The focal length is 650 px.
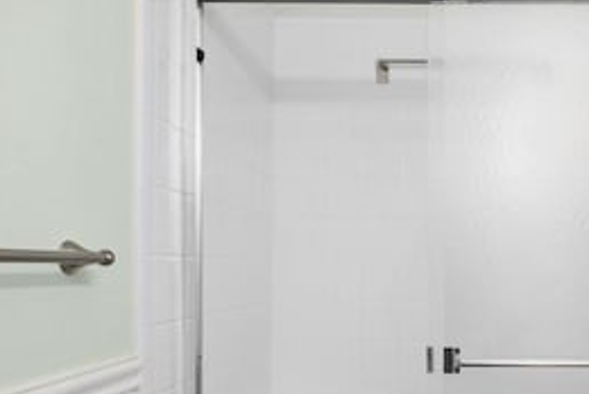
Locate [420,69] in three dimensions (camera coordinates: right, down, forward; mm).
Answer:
(468, -461, 2351)

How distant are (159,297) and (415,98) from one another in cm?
131

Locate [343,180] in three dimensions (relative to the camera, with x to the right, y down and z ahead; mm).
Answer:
(193, -58, 2398)

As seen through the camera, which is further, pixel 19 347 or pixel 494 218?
pixel 494 218

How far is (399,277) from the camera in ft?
7.61

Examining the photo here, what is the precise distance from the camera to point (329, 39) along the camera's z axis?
8.09ft

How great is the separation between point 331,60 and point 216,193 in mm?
918

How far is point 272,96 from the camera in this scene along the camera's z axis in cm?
247

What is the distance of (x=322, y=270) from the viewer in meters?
2.39

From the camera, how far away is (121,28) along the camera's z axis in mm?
1338

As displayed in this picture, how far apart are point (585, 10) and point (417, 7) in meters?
0.40

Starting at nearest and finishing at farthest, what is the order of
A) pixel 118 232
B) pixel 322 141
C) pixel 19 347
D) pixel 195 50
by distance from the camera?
pixel 19 347, pixel 118 232, pixel 195 50, pixel 322 141

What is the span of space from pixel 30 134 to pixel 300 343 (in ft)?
4.96

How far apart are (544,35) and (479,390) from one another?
2.80 feet

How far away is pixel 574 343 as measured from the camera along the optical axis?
1379 millimetres

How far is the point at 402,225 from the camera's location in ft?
7.67

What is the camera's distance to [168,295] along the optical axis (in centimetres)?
150

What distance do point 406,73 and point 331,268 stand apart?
0.77 meters

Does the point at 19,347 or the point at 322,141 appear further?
the point at 322,141

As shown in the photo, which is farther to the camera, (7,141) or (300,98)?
(300,98)

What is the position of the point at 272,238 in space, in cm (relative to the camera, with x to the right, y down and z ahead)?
(-6, 16, 242)

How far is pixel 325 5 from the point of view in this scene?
1620mm

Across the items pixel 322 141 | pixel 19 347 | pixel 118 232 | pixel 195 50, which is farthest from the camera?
pixel 322 141
